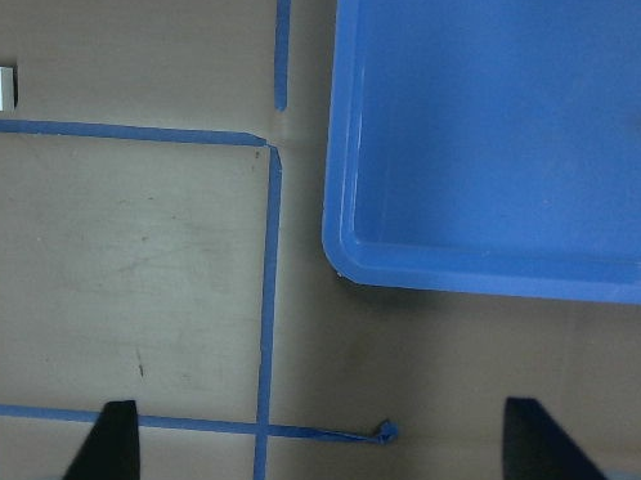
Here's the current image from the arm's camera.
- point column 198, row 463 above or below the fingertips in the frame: Below
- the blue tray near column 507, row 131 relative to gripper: Right 6 inches; up 3 inches; forward 12 inches
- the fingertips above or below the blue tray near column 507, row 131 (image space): Below
